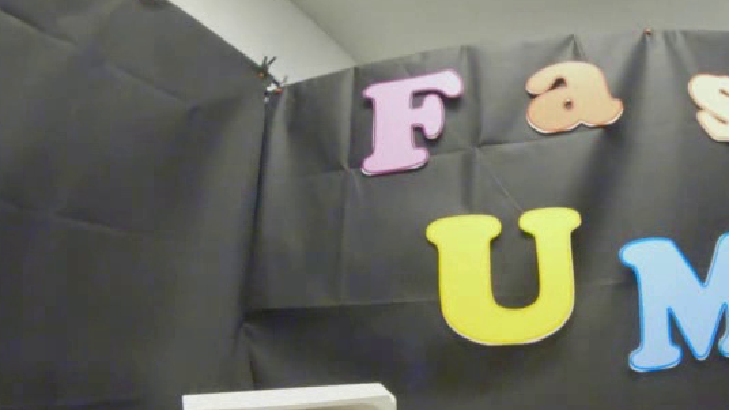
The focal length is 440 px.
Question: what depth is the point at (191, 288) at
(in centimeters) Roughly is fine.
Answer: Close to 101 cm.

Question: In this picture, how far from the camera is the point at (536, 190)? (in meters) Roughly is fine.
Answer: That's 0.95 m.

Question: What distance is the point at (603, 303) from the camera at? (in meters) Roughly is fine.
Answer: Estimated at 0.78 m.

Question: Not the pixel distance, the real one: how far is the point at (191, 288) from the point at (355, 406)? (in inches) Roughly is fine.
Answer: Approximately 28 in.

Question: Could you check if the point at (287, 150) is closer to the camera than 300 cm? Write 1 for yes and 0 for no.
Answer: 1

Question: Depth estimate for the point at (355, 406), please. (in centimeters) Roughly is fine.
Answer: Somewhere near 44 cm.

